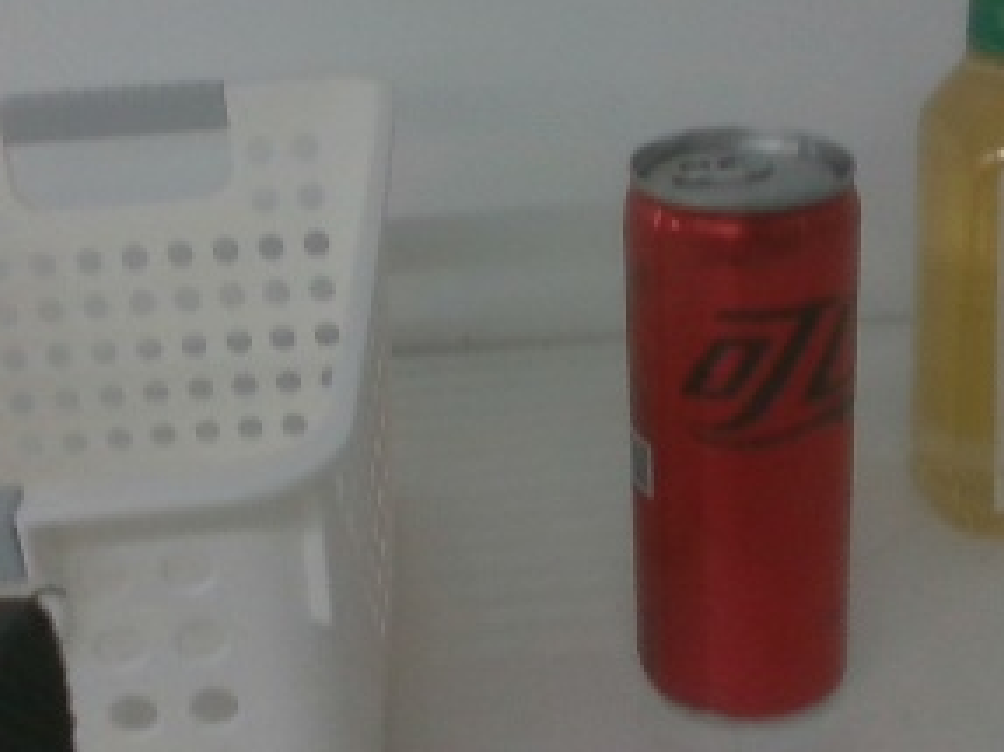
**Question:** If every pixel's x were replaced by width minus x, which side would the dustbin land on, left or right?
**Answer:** right

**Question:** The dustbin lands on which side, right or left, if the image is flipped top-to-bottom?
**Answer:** left

